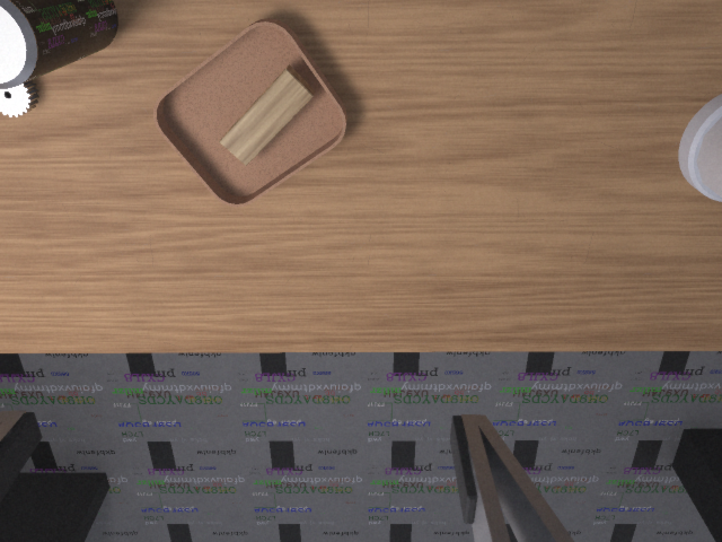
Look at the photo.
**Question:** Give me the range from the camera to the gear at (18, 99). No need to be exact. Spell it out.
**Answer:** eighteen inches

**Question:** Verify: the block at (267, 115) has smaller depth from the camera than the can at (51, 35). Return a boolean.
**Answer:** false

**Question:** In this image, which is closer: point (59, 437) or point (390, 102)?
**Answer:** point (390, 102)

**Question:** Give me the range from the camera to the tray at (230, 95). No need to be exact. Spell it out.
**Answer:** nineteen inches

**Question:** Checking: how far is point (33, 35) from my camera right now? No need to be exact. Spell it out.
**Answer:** thirteen inches

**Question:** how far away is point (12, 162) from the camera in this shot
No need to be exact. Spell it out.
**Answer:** twenty inches

